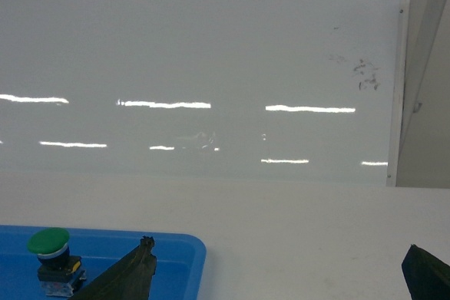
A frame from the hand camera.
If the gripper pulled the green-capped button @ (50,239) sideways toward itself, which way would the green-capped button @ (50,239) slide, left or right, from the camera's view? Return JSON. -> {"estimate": "right"}
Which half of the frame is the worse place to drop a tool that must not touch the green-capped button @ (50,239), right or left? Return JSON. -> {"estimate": "left"}
